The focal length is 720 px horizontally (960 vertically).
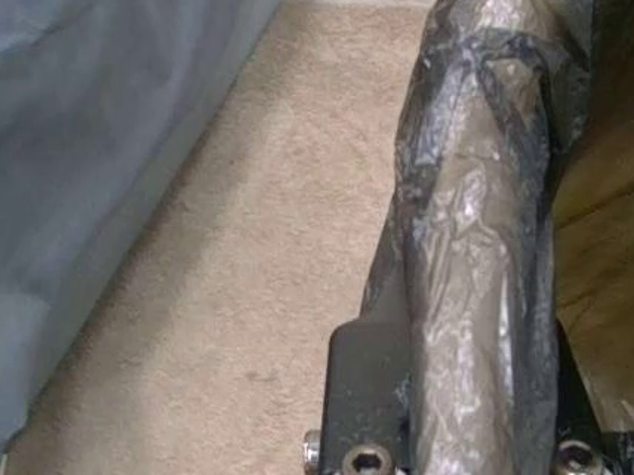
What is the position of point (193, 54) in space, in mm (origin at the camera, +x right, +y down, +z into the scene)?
(-119, -134, 722)

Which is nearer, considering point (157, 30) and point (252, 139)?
point (157, 30)

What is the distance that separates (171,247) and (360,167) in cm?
21.1

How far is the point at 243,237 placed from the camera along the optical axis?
29.75 inches

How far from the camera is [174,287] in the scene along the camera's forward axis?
722 mm

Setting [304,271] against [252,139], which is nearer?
[304,271]

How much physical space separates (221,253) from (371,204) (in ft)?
0.518

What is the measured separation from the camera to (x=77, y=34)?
544 millimetres

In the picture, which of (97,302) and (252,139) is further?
(252,139)

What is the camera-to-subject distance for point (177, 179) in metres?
0.836

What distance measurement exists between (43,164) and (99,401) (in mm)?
189

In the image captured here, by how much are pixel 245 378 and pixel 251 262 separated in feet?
0.392

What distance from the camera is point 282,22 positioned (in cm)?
103.1

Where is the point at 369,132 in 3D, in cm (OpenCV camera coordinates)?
(6.3, -9.1, 84.0)

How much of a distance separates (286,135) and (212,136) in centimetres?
9.1

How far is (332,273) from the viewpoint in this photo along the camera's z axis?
70.3 cm

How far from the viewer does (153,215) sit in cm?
79.7

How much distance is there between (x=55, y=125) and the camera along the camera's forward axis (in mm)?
526

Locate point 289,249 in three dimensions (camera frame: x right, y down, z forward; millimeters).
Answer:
(-25, 9, 730)

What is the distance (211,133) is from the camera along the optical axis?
88.4cm

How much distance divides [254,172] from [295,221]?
0.309ft
